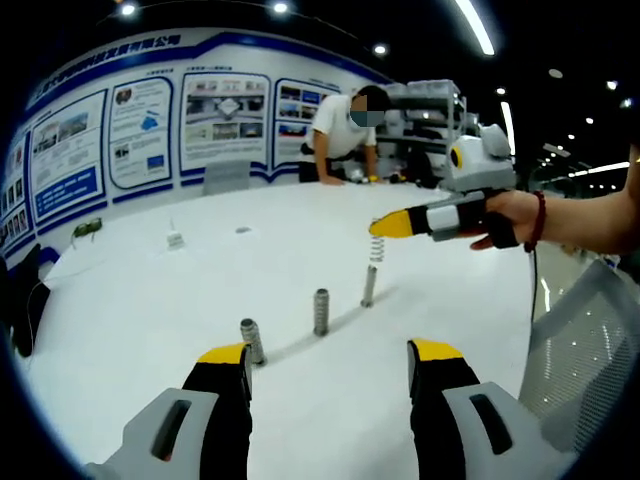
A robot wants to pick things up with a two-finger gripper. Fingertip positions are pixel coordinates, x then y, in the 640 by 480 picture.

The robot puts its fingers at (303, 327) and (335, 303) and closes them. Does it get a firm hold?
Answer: Yes

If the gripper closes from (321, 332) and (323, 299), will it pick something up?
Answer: Yes

